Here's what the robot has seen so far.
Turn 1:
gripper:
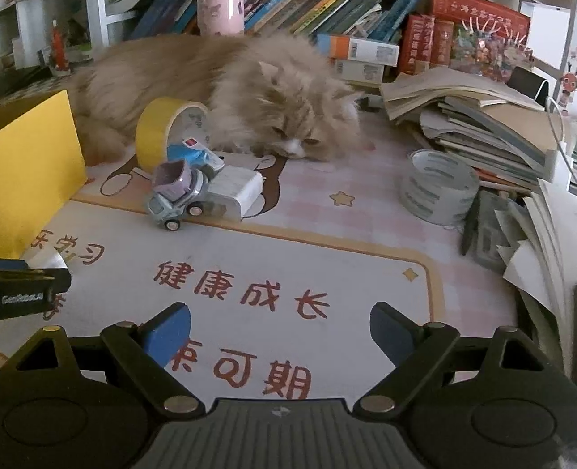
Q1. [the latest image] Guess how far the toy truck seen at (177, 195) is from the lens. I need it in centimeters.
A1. 26.7 centimeters

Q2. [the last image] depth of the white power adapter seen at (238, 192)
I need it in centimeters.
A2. 29.6 centimeters

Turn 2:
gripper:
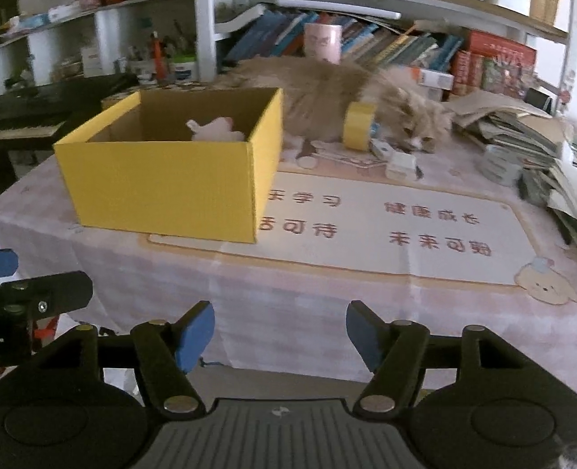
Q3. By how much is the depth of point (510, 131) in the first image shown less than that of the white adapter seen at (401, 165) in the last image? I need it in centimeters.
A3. 14.0 centimeters

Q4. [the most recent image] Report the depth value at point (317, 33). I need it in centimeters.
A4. 67.7 centimeters

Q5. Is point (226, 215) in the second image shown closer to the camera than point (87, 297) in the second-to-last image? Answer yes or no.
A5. no

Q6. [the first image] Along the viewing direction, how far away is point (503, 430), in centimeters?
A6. 4.3 centimeters

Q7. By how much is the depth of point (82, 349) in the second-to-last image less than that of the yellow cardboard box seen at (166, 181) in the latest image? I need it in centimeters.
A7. 24.7 centimeters

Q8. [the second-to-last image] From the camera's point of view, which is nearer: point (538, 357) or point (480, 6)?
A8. point (538, 357)

